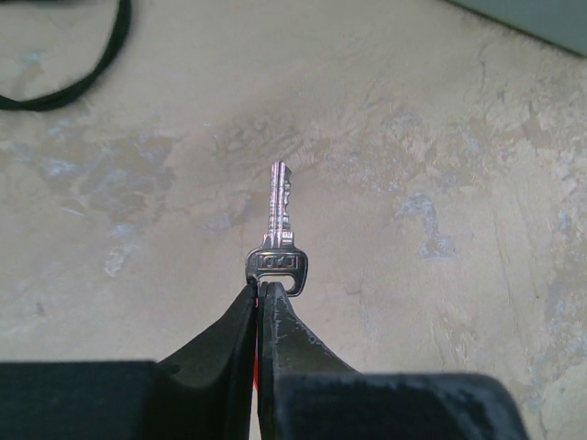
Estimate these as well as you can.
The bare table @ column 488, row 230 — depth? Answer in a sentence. Seen from the camera, the bare table @ column 488, row 230 lies at a depth of 12.7 inches.
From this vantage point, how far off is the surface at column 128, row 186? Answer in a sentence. The surface at column 128, row 186 lies at roughly 12.0 inches from the camera.
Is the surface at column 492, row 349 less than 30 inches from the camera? yes
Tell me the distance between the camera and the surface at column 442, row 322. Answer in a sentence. The depth at the surface at column 442, row 322 is 11.8 inches.
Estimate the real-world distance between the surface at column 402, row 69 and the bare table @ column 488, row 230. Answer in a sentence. The segment joining the surface at column 402, row 69 and the bare table @ column 488, row 230 has a length of 6.2 inches.
